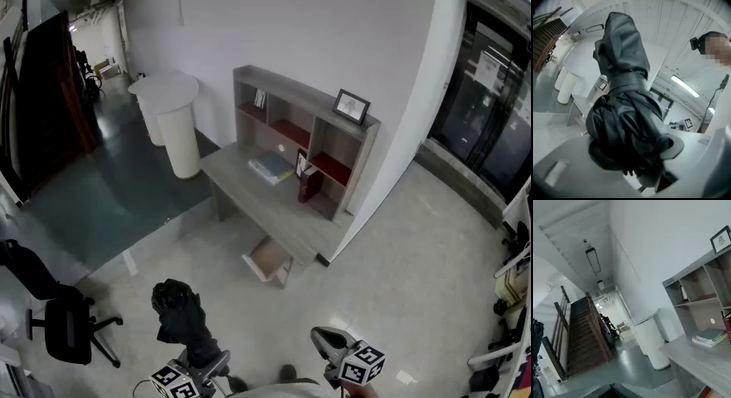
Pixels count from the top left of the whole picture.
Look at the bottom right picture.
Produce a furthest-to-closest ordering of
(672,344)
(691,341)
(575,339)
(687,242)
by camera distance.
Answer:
(575,339), (672,344), (691,341), (687,242)

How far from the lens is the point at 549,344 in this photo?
275.6 centimetres

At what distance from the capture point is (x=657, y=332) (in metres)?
1.708

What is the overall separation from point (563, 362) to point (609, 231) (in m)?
3.438

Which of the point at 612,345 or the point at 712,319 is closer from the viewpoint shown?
the point at 712,319

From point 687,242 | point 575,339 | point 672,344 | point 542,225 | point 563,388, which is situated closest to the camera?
point 687,242

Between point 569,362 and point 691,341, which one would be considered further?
point 569,362

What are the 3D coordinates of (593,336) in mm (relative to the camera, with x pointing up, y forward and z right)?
(-1092, 3643, -1155)

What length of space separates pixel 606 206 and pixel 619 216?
1.381ft

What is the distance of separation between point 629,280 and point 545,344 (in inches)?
102.53

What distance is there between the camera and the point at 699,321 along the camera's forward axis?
1220 millimetres

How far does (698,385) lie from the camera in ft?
3.397

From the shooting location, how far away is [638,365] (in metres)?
2.040

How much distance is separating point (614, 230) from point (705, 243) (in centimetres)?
193.0

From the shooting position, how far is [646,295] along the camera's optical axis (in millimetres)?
2396

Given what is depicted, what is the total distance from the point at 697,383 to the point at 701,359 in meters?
0.541

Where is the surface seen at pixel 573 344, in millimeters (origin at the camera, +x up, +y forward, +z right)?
(-1413, 3663, -1821)

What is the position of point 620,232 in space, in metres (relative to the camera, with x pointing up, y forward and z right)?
(1.122, 2.135, -0.167)

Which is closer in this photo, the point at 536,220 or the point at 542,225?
the point at 536,220

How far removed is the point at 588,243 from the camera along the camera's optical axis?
2.648 m

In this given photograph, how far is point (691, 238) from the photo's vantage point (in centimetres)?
90.7

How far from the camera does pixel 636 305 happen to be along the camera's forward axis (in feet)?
11.224

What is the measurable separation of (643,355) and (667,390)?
1.120 metres
